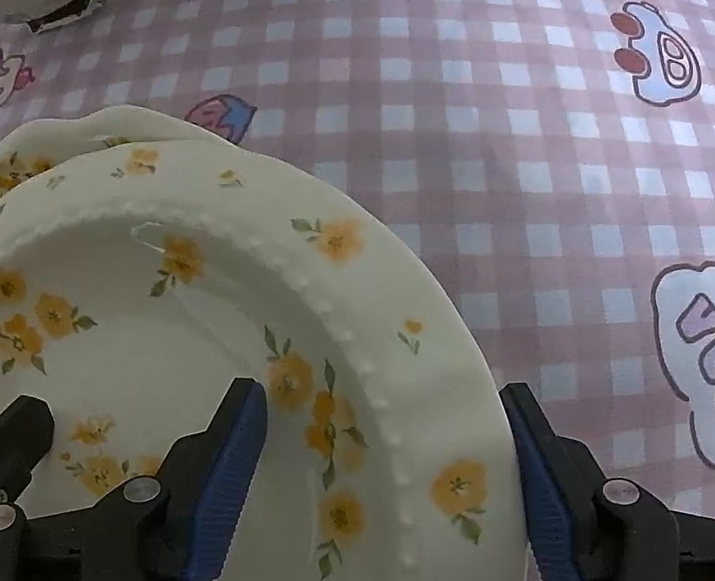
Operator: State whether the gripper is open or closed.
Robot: Partly open
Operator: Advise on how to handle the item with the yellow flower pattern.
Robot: Grip it gently by the rim and keep it level, since it may chip or break if dropped.
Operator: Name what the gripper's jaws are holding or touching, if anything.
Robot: The rim of a floral plate
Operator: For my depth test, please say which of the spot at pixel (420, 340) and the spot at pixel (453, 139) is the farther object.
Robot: the spot at pixel (453, 139)
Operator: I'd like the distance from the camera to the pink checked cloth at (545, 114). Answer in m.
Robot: 0.175 metres
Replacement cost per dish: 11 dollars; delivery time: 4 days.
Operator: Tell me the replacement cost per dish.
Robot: The replacement cost is 11 dollars per dish.
